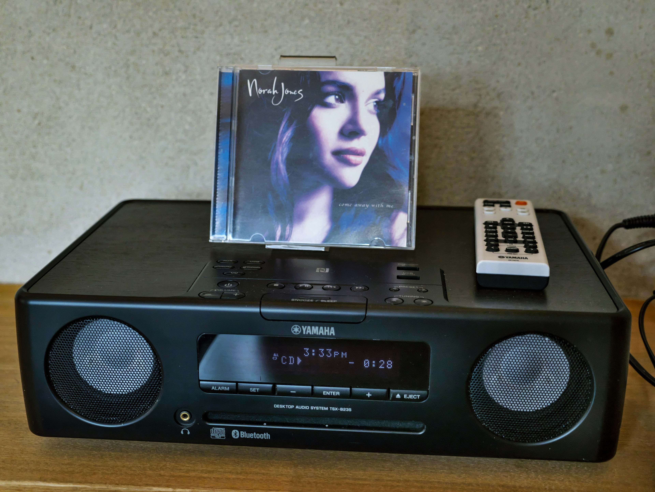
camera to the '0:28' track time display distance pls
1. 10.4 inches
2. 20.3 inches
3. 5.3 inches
2.
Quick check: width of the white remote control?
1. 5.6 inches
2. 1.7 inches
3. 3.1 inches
2.
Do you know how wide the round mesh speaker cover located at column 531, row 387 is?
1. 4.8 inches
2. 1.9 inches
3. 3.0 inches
3.
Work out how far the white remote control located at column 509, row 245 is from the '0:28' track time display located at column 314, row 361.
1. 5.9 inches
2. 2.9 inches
1.
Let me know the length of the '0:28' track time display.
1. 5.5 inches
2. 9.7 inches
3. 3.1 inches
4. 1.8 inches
1.
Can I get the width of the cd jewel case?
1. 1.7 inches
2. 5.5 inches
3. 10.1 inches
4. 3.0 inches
2.
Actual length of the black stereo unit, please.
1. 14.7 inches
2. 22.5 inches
1.
